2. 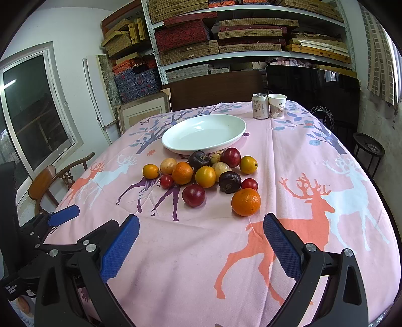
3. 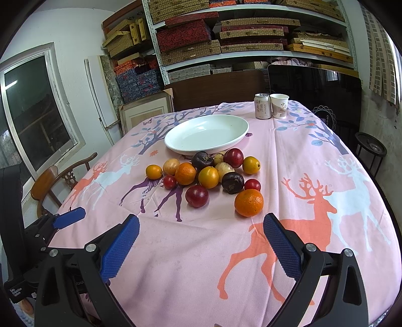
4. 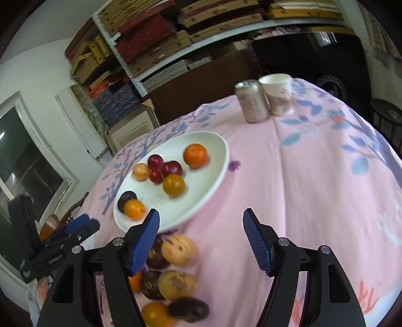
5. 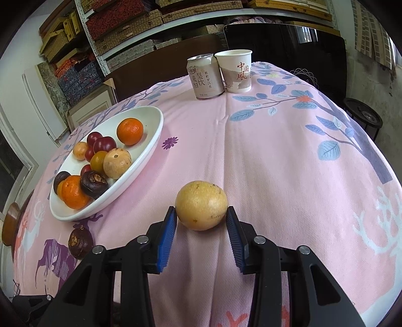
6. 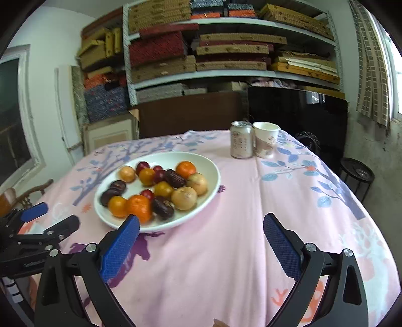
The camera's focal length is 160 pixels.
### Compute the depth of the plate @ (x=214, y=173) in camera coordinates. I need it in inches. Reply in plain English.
Roughly 11.8 inches.

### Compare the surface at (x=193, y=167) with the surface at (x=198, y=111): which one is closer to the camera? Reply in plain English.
The surface at (x=193, y=167) sits closer.

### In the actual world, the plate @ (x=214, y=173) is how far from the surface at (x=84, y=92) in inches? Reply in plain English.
Around 66.3 inches.

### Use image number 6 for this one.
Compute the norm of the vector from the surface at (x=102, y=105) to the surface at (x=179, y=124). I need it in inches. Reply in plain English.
Around 33.8 inches.

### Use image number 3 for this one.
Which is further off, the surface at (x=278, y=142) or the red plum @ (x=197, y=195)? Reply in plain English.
The more distant is the surface at (x=278, y=142).

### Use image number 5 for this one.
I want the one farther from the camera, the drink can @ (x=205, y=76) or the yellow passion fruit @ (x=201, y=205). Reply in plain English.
Farther: the drink can

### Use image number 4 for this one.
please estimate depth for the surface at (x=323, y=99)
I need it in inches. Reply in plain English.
Somewhere near 9.9 inches.

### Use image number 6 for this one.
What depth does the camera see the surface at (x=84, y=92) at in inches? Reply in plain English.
About 43.3 inches.

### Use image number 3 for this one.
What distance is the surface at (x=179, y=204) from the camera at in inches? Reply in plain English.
The depth is 11.3 inches.

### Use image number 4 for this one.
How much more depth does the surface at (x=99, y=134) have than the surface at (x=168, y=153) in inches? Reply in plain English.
By about 37.1 inches.

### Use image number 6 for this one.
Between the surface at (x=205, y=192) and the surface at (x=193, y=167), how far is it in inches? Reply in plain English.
Approximately 2.5 inches.

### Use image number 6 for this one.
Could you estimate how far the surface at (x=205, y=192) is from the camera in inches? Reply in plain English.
Roughly 10.8 inches from the viewpoint.

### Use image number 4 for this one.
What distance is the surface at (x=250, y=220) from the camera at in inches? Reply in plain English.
The surface at (x=250, y=220) sits about 4.0 inches away.

